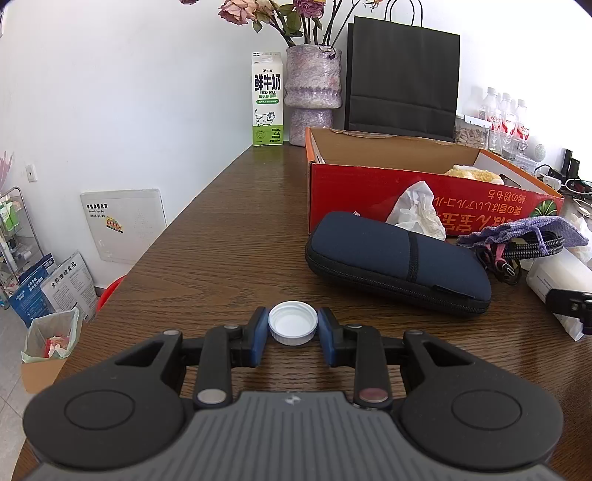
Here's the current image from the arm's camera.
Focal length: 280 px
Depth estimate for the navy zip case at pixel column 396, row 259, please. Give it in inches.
6.6
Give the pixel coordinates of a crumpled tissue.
column 418, row 211
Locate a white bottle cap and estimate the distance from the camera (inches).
column 293, row 323, 6.2 inches
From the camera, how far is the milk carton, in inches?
22.6
